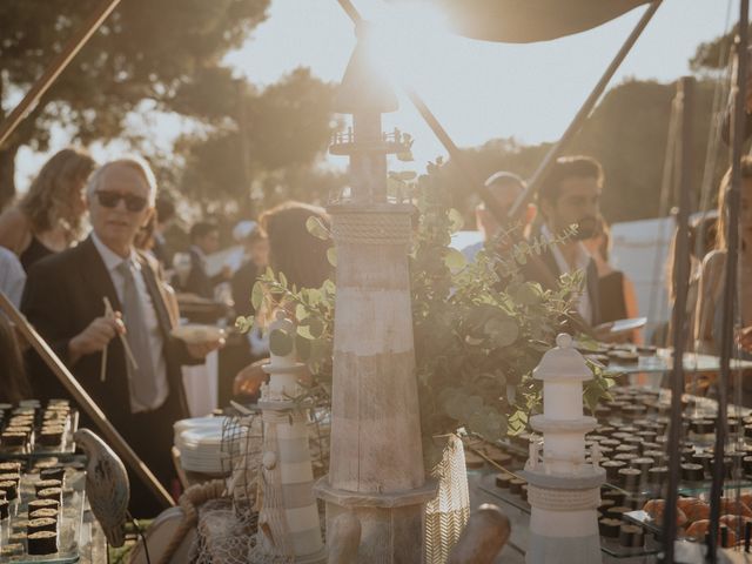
Tell me which of the man in dark suit at [134, 316] and the green foliage at [452, 323] is more distant from the lens.
=> The man in dark suit
What is the longest dimension of the wooden bird figurine at [106, 485]?
=> 0.6 feet
Of the wooden bird figurine at [106, 485] and the sunglasses on face at [118, 197], which one is farther from the camera?
=> The sunglasses on face
Next: overall length of the sunglasses on face at [118, 197].
=> 0.5 feet
width of the wooden bird figurine at [106, 485]?
=> 0.2 feet
Would a ruler show the green foliage at [452, 323] as wider than 3 feet? Write 1 for yes and 0 for no.
=> 0
Is the man in dark suit at [134, 316] more than 3 feet in width? Write 1 for yes and 0 for no.
=> 0
